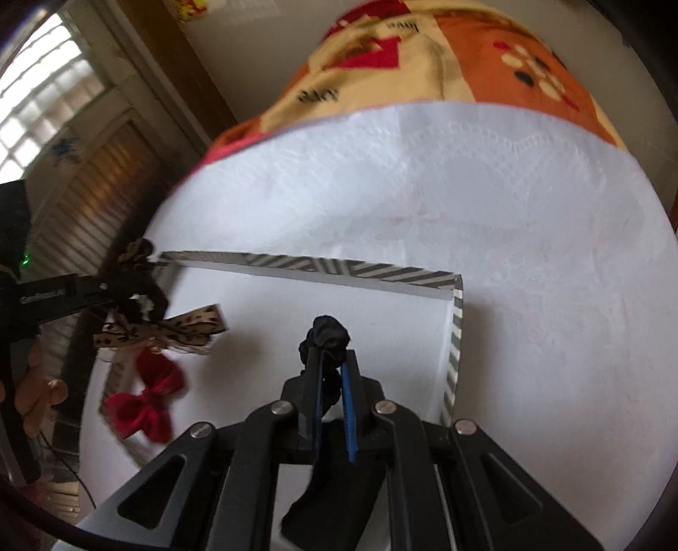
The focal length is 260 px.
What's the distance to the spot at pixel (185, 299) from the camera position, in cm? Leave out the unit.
27.2
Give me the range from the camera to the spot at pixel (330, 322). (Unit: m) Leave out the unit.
0.133
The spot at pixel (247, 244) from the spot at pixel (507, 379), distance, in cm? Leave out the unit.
26.9
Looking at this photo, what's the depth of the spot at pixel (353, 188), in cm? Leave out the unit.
22.5
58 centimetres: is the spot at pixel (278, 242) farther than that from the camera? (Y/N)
N
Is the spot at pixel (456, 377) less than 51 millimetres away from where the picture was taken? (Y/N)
N
